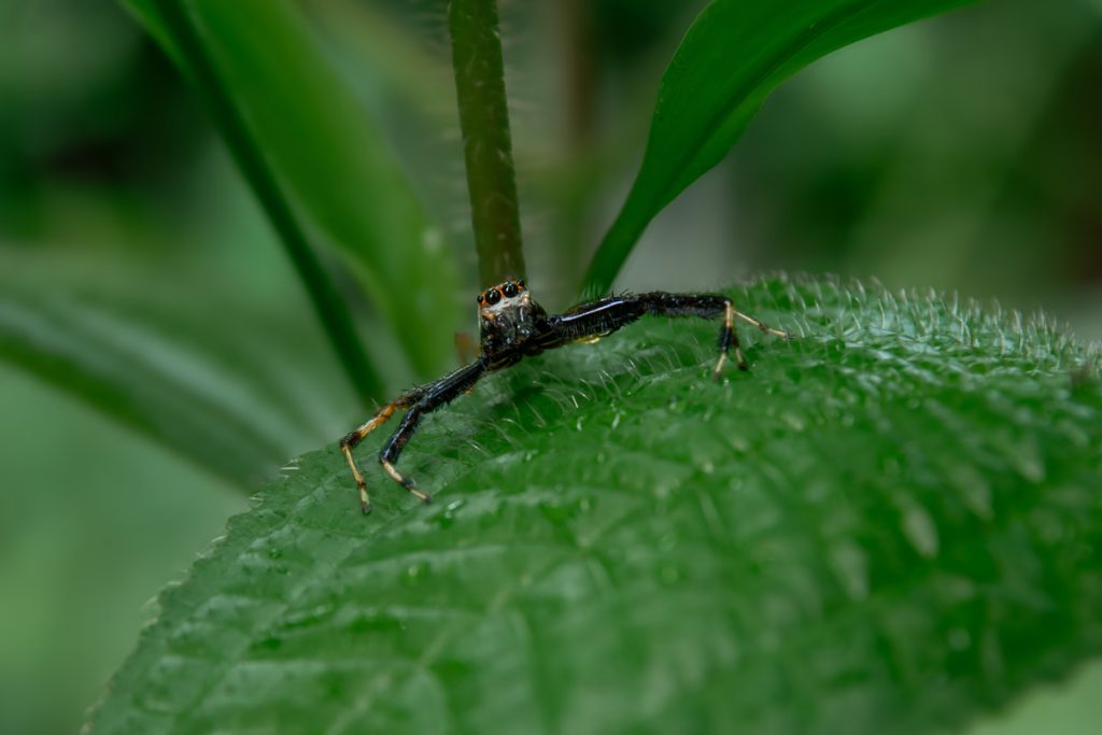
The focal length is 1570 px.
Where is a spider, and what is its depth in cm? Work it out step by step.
Position in the image: (530, 338)
Edge pixels: (340, 441), (728, 299)
Size in the image = sqrt((728 - 340)^2 + (441 - 299)^2) = 413 px
Actual size: about 1.9 cm
Depth = focal length * actual size / size in the image = 1570 * 1.9 / 413 = 7.2 cm
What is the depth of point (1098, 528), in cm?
5.4
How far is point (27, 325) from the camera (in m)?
0.095
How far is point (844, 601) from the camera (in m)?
0.052
